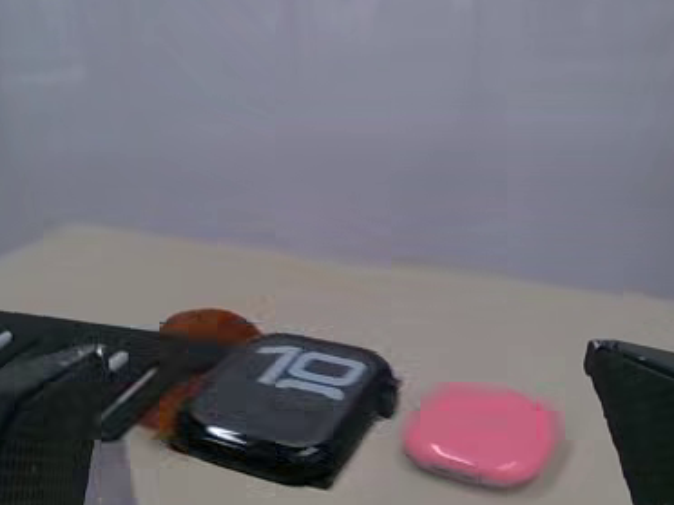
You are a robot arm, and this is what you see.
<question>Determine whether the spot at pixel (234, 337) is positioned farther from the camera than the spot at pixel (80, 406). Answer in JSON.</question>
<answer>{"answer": true}</answer>
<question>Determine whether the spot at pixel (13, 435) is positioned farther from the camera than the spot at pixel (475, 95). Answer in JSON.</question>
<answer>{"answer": false}</answer>
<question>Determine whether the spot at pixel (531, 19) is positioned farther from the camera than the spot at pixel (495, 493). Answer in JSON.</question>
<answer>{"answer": true}</answer>
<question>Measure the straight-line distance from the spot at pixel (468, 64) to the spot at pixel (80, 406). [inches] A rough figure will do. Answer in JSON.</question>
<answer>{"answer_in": 31}</answer>
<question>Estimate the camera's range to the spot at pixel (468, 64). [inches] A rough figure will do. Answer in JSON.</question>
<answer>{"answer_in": 33}</answer>
